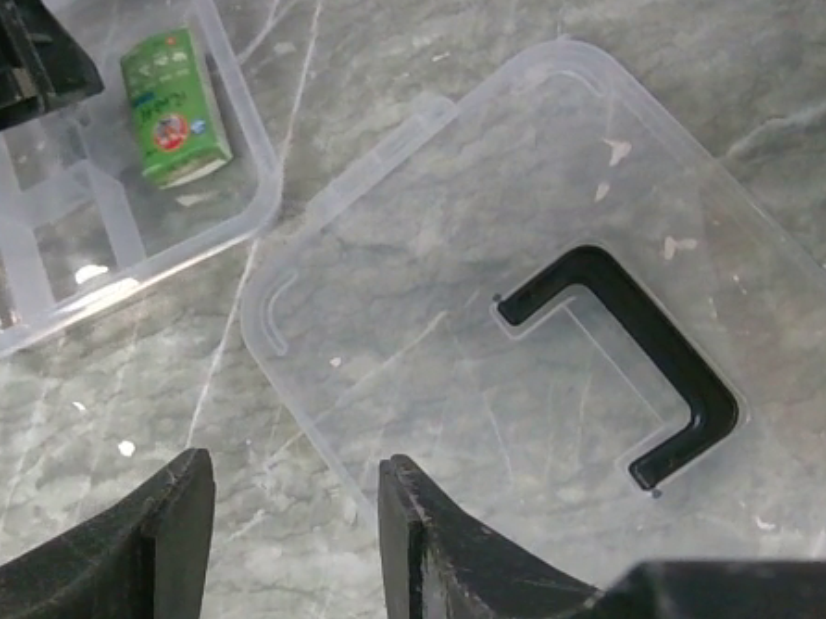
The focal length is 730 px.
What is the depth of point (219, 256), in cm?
30.7
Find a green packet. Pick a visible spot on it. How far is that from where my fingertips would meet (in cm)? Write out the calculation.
Where the fingertips would meet: pixel (308, 462), depth: about 14.9 cm
Green packet: pixel (180, 130), depth: about 29.0 cm
Forward = object depth - fingertip depth = 29.0 - 14.9 = 14.1 cm
Right of the fingertips: about -5.4 cm
Down from the fingertips: about -11.6 cm
Total distance = sqrt(forward^2 + right^2 + down^2) = sqrt(14.1^2 + (-5.4)^2 + (-11.6)^2) = 19.0 cm
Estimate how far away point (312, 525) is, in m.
0.286
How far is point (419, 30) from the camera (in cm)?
29.3
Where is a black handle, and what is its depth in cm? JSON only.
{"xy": [588, 265], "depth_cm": 24.6}
